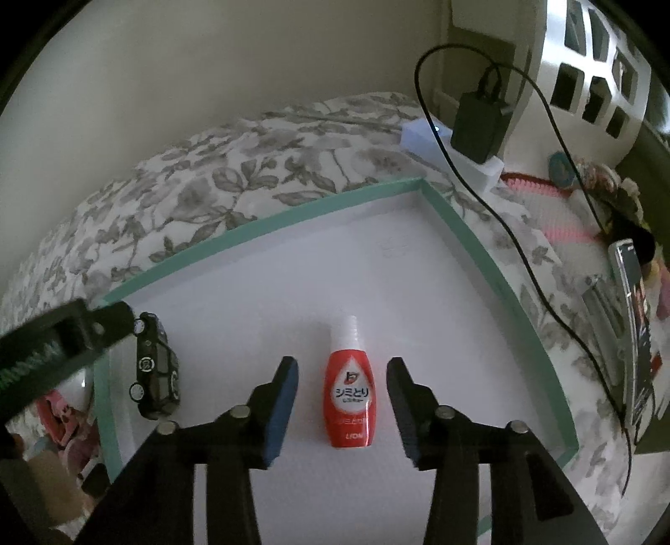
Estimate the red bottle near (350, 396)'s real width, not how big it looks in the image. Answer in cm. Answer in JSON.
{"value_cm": 2.5}
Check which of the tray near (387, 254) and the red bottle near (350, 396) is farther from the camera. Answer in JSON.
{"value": "tray"}
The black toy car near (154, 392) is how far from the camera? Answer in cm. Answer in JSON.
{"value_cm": 11.7}
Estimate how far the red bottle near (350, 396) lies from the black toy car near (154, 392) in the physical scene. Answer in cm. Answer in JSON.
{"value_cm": 11.6}
